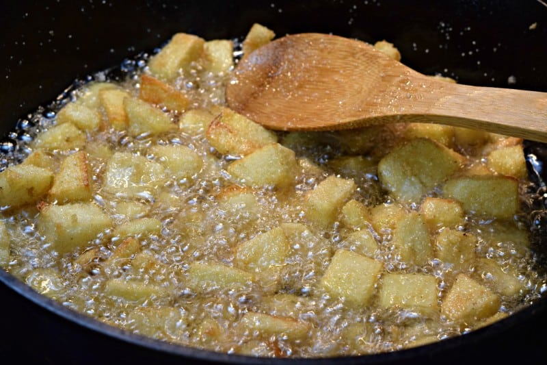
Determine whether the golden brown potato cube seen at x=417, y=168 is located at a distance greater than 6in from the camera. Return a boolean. True
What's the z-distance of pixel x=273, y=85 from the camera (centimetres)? 35.7cm
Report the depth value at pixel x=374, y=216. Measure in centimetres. 31.9cm
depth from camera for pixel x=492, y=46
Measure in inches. 14.1in
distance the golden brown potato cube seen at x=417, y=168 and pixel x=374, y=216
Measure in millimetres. 26mm
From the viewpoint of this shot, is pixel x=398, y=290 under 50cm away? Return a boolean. True
